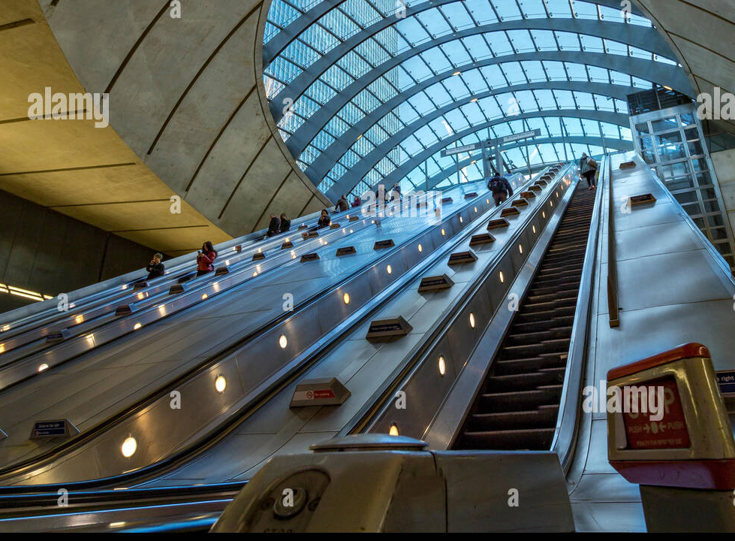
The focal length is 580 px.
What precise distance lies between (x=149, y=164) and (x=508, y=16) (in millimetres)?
22291

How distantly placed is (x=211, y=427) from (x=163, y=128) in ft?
44.3

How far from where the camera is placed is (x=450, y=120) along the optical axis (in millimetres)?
42598

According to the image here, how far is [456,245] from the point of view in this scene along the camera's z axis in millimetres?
11829

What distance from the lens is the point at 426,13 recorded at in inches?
1225

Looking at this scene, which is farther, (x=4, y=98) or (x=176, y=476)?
(x=4, y=98)

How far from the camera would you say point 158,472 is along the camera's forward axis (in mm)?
4635

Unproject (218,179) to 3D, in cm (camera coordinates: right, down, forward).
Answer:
(-532, -326, 2086)

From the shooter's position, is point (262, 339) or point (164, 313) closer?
point (262, 339)

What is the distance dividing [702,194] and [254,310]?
74.0ft

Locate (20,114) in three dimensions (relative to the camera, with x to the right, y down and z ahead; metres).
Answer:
(-7.98, -3.61, 13.62)

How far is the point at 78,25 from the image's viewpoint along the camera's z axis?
484 inches

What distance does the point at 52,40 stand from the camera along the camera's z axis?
11.4 meters

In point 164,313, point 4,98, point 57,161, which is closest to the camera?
point 164,313

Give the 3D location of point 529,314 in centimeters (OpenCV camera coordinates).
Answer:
(229, 62, 804)

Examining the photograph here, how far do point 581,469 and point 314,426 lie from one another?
2.37m

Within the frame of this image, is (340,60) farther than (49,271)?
Yes

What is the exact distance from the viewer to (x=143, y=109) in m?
15.8

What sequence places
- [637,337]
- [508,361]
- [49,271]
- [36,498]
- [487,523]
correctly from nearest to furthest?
[487,523] → [36,498] → [637,337] → [508,361] → [49,271]

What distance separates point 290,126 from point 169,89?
39.3ft

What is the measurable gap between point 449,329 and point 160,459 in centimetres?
310

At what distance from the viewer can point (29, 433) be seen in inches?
233
